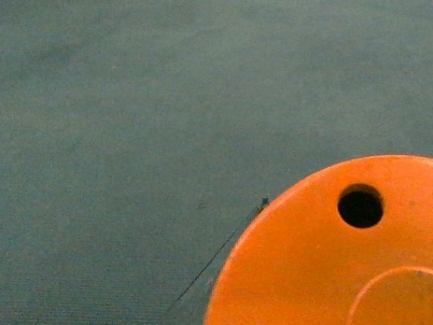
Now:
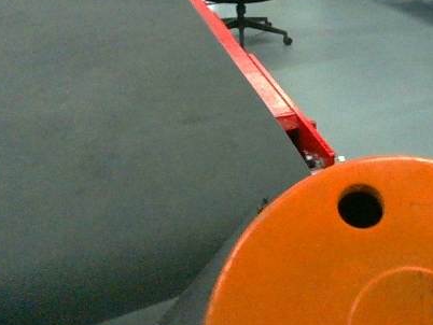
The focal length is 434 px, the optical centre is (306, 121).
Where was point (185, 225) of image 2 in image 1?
out of view
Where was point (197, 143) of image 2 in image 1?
out of view
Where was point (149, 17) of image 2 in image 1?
[407, 32]
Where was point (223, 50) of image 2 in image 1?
out of view
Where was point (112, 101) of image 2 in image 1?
[388, 132]
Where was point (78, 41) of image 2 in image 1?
[339, 49]
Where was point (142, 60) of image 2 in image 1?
[411, 85]
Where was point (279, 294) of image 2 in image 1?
moved
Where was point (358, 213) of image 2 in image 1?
on the gripper
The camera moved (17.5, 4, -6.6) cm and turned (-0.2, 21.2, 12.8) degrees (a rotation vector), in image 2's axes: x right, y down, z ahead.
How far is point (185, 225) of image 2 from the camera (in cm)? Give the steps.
In image 1: out of view, so can't triangulate
Depth by eye ≈ 41.3 cm
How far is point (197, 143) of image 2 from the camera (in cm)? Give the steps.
In image 1: out of view, so can't triangulate
Depth by eye ≈ 51.8 cm
